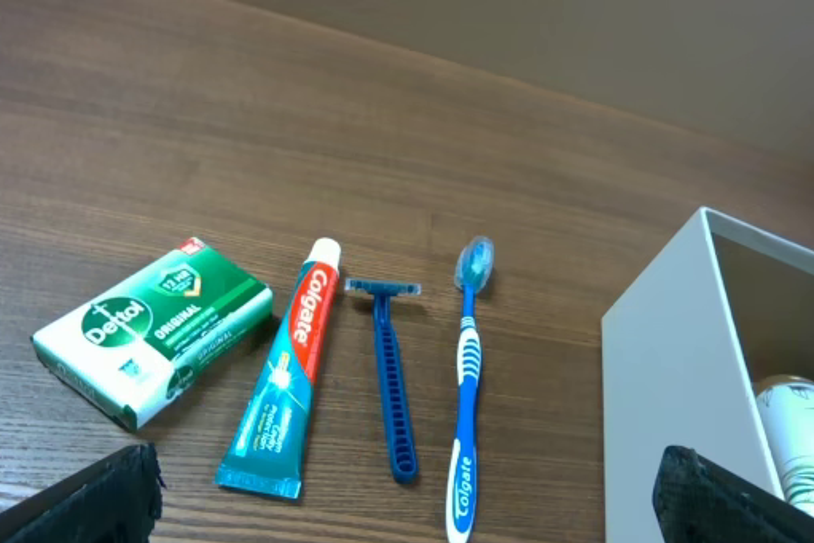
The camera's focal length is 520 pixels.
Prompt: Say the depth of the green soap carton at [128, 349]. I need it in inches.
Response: I'd estimate 8.4 in.

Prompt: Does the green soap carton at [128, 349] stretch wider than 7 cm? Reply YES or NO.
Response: NO

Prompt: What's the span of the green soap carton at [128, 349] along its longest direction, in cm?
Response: close to 8.5 cm

